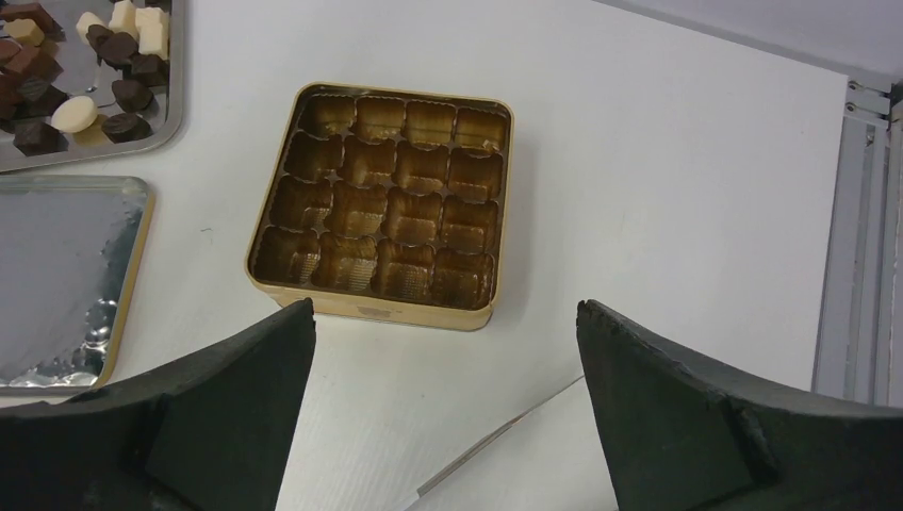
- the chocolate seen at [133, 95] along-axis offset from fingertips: 31 cm
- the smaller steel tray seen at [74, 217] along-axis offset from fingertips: 19 cm
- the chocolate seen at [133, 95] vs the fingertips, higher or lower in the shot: Higher
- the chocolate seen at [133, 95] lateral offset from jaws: 30 cm to the left
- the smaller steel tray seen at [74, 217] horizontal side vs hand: Left
